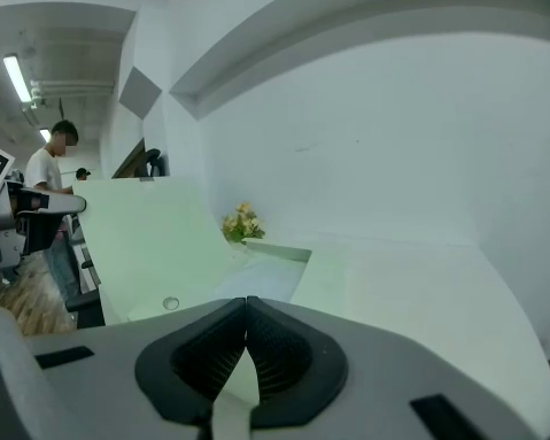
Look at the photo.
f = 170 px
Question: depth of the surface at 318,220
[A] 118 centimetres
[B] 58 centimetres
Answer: B

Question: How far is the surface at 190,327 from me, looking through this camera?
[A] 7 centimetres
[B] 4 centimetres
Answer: A

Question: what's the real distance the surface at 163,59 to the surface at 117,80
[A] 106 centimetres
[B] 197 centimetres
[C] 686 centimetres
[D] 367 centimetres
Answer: B

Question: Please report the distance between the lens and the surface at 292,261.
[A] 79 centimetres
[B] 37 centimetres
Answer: B

